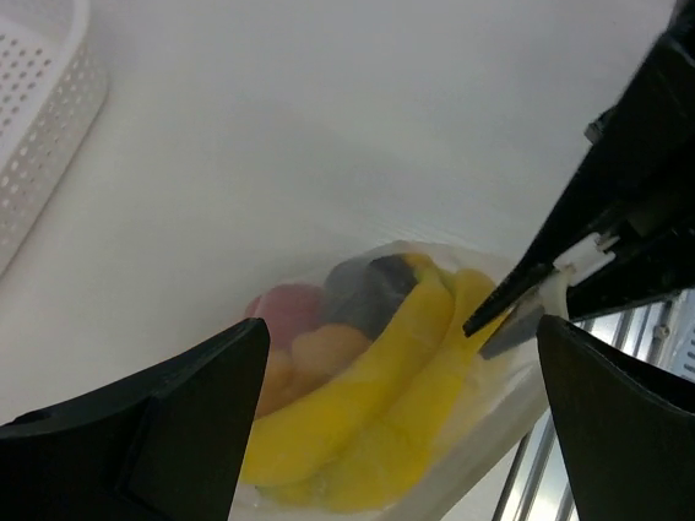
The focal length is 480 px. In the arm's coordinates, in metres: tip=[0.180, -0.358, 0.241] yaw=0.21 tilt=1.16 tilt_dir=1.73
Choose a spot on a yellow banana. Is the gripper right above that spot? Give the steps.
Yellow banana: at (368, 403)
Going straight down, the gripper lands at: (385, 356)
Error right in the image ≈ -0.006 m
Error up in the image ≈ -0.020 m
Image right, in the arm's axes = (cos(yaw), sin(yaw)) = (cos(0.21), sin(0.21)) = (0.978, 0.208)
Image up, in the arm's axes = (-sin(yaw), cos(yaw)) = (-0.208, 0.978)
Move = error right * image right + error up * image up = -0.006 * (0.978, 0.208) + (-0.020) * (-0.208, 0.978) = (-0.002, -0.021) m
Target = tip + move = (0.180, -0.358) + (-0.002, -0.021) = (0.178, -0.379) m
Length of the move = sqrt((-0.002)^2 + (-0.021)^2) = 0.021 m
Lined up (within 0.02 m)? 0.021 >= 0.02, so no
